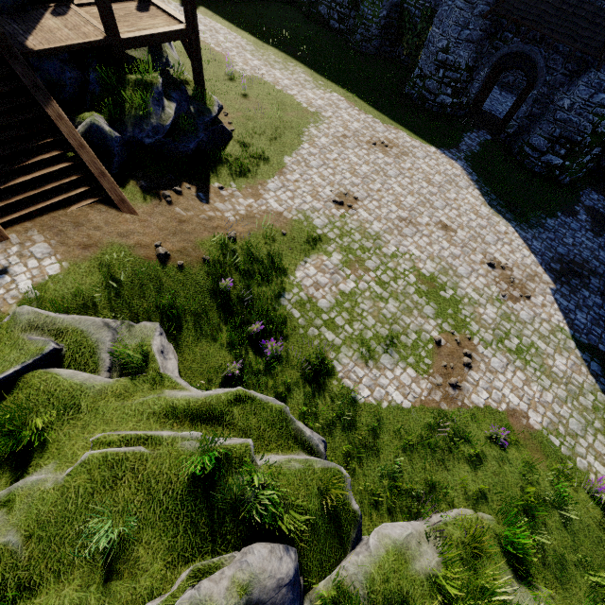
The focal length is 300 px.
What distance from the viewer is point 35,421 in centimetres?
549

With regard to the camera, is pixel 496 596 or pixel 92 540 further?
pixel 496 596

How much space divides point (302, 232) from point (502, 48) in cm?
1651

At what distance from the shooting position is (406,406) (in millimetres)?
9055

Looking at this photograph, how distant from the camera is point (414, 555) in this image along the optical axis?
6320 millimetres

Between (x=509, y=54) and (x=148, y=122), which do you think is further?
(x=509, y=54)

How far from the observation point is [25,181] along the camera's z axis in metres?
8.21

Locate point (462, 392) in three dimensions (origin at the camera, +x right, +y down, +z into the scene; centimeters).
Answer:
(505, 285, 954)

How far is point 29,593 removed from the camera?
13.6 feet

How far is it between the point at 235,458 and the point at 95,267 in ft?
20.1

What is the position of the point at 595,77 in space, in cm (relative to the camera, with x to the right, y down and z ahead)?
(1426, -1099, 1474)

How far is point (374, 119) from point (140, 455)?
64.0 ft

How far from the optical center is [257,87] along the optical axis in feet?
57.6

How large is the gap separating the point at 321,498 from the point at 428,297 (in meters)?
7.92

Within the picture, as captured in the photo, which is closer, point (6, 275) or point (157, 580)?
point (157, 580)

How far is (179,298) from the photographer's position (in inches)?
334

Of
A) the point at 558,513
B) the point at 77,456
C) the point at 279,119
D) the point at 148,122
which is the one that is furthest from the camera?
the point at 279,119

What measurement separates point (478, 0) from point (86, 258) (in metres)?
22.5

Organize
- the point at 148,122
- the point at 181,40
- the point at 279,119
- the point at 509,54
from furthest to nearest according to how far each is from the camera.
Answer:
the point at 509,54 > the point at 279,119 > the point at 181,40 > the point at 148,122

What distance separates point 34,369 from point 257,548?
5.46 metres

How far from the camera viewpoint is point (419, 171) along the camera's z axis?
1552 cm

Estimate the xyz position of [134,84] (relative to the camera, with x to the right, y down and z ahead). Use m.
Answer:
(-5.57, -7.24, 10.05)

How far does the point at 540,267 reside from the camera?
1314 centimetres
